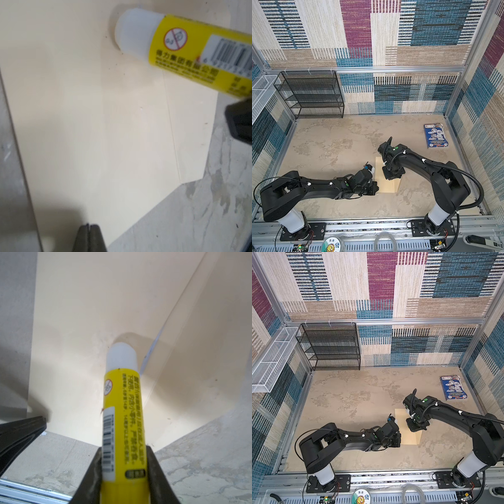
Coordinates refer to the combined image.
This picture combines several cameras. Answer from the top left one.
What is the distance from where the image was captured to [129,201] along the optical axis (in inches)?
5.05

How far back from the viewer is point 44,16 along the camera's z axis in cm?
8.2

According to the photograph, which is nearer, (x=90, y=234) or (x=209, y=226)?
(x=90, y=234)

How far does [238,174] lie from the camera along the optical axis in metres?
0.245

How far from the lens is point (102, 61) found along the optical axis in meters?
0.106

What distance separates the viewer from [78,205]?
0.337 feet

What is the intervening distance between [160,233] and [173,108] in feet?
0.278

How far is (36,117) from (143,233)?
0.103m

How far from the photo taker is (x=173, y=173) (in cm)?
16.0

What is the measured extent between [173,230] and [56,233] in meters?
0.099

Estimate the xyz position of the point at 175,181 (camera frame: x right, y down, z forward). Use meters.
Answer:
(0.036, 0.038, 0.162)

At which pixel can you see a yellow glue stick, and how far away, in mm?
(183, 49), 91 mm

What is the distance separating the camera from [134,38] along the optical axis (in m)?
0.100

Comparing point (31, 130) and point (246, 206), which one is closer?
point (31, 130)

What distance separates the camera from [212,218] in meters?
0.204

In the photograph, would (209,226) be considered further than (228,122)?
Yes

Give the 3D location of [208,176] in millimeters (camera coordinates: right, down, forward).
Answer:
(72, 42, 198)

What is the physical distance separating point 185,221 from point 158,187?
48 millimetres
